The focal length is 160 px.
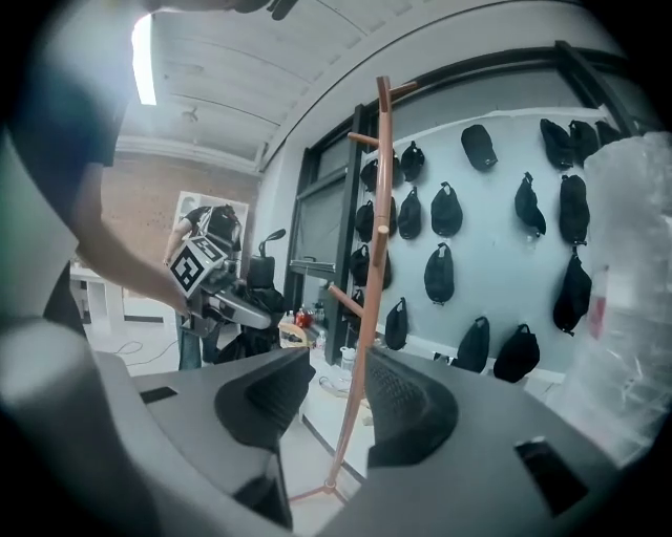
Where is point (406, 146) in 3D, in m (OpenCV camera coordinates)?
(0.454, -0.804, 0.827)

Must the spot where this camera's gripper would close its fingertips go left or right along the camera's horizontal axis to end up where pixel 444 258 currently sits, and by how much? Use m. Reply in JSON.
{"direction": "right", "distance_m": 0.495}

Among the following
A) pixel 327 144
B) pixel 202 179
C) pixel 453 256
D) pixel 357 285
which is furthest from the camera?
pixel 202 179

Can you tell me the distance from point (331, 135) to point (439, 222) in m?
1.61

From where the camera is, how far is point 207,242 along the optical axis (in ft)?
0.77

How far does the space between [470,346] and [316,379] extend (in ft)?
2.83

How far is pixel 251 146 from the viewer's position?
1965 millimetres

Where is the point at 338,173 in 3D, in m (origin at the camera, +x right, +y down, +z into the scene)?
(0.016, -0.777, 1.163)

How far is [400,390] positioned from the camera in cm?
7.3

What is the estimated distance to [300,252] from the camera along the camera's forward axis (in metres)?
1.63

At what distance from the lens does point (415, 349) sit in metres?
0.87

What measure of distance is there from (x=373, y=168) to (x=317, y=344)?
4.526 feet

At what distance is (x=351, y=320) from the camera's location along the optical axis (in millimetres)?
1033

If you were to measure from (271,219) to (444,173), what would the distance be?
158.6cm

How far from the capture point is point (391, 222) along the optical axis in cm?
89.5

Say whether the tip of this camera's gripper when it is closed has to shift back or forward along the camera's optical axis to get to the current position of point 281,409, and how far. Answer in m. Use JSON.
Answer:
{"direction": "back", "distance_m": 0.029}

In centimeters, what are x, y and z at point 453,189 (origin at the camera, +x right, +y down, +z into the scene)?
(54.6, -38.0, 60.1)

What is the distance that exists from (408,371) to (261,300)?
228mm

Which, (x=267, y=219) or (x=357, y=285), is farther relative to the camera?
(x=267, y=219)

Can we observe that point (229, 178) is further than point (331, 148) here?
Yes

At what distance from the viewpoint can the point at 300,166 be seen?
1.74m

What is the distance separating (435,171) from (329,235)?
865mm

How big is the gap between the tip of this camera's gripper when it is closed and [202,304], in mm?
216

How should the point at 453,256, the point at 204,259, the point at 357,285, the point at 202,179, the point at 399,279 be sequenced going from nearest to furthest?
the point at 204,259 → the point at 453,256 → the point at 399,279 → the point at 357,285 → the point at 202,179

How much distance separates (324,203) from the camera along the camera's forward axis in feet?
4.47

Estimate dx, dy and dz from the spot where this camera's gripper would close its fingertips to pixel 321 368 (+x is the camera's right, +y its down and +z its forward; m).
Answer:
(-0.098, 0.645, 0.913)

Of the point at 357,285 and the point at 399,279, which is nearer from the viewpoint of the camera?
the point at 399,279
